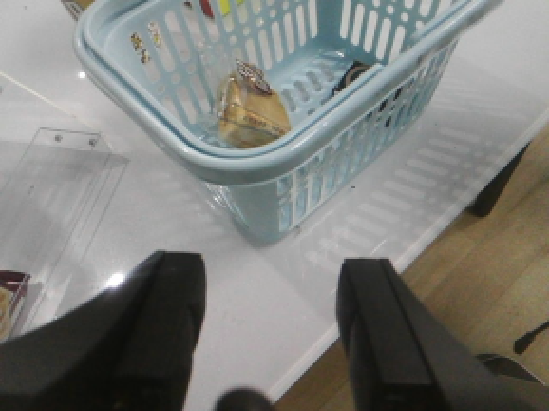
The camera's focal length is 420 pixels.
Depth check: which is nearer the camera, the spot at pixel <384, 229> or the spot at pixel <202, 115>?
the spot at pixel <384, 229>

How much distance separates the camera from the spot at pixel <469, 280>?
41.8 inches

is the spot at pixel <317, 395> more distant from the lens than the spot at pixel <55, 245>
yes

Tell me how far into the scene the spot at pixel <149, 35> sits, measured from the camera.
14.9 inches

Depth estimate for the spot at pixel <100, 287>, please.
16.0 inches

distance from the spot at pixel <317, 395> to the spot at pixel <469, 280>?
18.7 inches

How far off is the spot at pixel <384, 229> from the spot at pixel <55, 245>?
13.1 inches

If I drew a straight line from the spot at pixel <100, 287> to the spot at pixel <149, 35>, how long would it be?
9.4 inches

